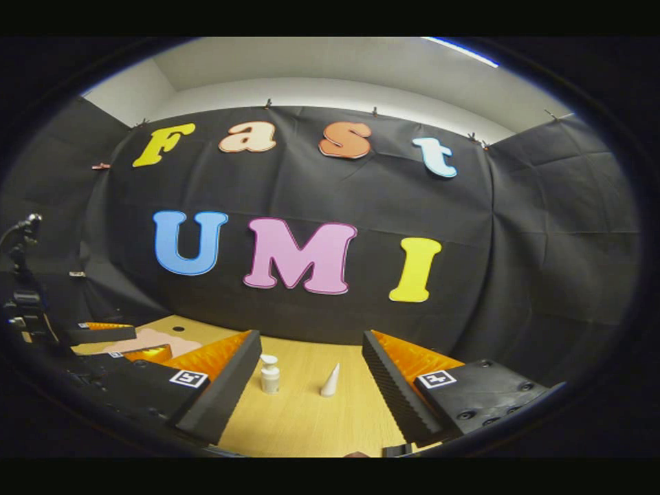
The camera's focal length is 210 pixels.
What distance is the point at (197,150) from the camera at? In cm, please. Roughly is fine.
Roughly 64 cm.
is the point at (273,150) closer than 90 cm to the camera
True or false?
True.
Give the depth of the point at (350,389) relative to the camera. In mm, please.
Roughly 491 mm.
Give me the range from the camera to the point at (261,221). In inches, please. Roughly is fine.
Roughly 26 in.
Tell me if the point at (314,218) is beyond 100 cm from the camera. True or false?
False.
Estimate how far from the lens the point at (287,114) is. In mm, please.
Roughly 660 mm.
